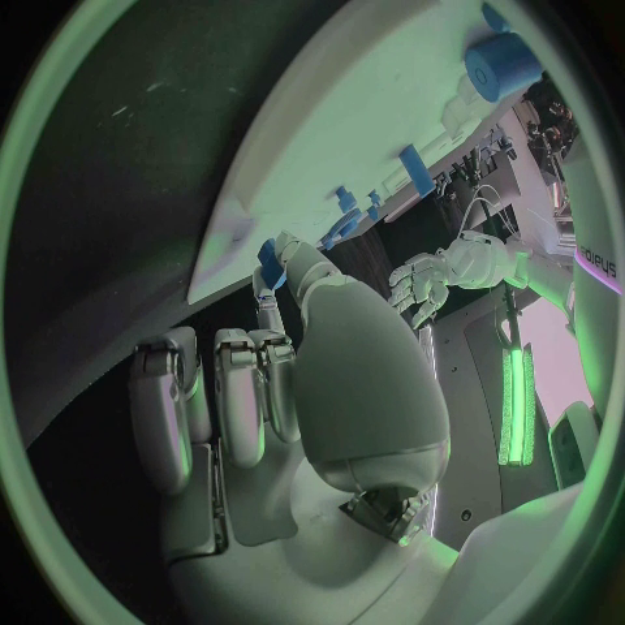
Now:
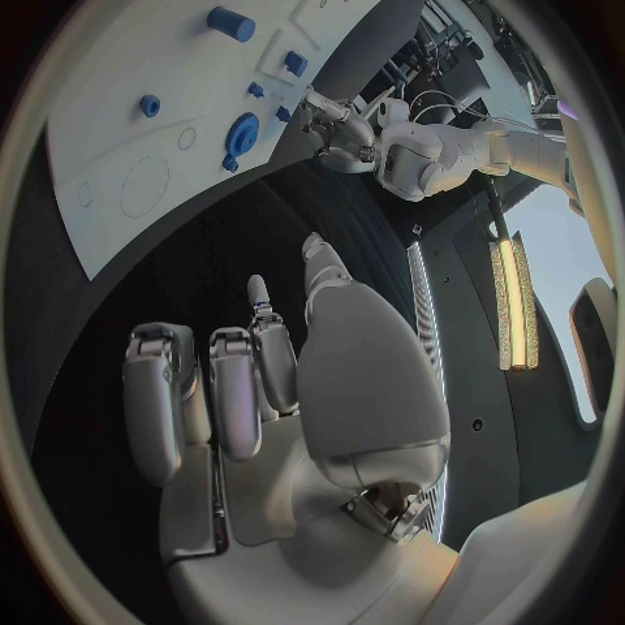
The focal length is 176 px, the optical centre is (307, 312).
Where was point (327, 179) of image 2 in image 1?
[361, 249]
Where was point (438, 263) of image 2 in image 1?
[447, 351]
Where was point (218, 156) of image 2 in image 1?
[321, 233]
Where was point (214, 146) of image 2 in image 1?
[325, 226]
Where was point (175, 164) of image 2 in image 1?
[300, 233]
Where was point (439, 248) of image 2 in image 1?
[451, 336]
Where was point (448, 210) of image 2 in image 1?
[464, 301]
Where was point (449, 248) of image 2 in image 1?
[461, 338]
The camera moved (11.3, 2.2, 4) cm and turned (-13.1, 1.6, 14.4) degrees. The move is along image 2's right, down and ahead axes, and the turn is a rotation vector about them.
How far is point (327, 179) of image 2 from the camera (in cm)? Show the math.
Match in image 1: (361, 249)
Lens distortion: too large to triangulate
Depth: about 136.5 cm
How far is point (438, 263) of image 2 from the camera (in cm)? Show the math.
Match in image 1: (447, 351)
Lens distortion: too large to triangulate
Depth: about 198.3 cm
